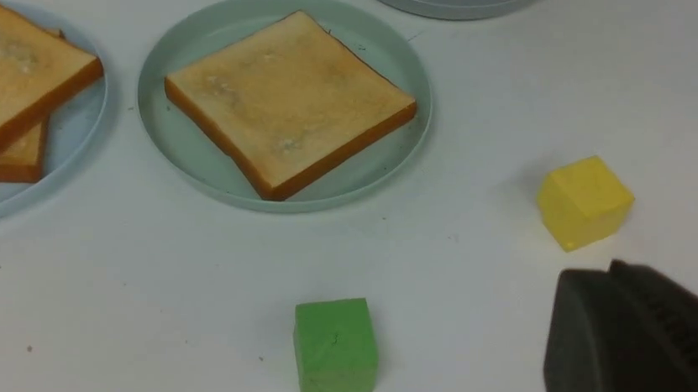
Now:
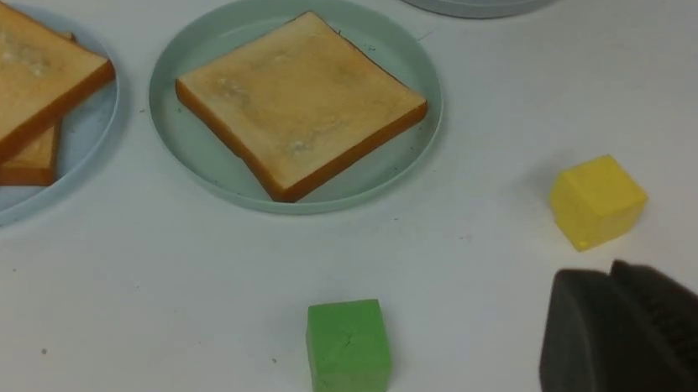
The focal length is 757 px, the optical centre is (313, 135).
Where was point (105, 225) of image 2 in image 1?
[92, 222]
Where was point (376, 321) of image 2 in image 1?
[364, 320]
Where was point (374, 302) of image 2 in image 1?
[361, 301]
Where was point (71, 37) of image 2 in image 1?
[60, 34]
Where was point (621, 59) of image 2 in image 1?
[609, 61]
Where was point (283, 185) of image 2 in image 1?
[272, 183]
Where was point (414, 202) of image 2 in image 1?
[403, 202]
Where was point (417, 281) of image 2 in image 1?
[405, 280]
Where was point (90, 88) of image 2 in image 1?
[78, 85]
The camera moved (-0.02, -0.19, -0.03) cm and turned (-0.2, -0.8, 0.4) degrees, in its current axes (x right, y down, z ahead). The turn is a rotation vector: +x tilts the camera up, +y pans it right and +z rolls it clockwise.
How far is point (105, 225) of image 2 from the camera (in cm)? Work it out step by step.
Match in image 1: (92, 222)
Lens distortion: small
Corrected for the turn = (92, 222) rotated by (0.2, 0.8, -0.4) degrees = (104, 220)
Disparity in y = 220 - 225 = -5 px, too small to triangulate
Depth by eye ≈ 42.2 cm
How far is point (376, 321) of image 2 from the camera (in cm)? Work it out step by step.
Match in image 1: (364, 320)
Lens distortion: small
Corrected for the turn = (364, 320) rotated by (0.2, 0.8, -0.4) degrees = (376, 317)
Disparity in y = 317 - 321 = -4 px, too small to triangulate
Depth by eye ≈ 35.2 cm
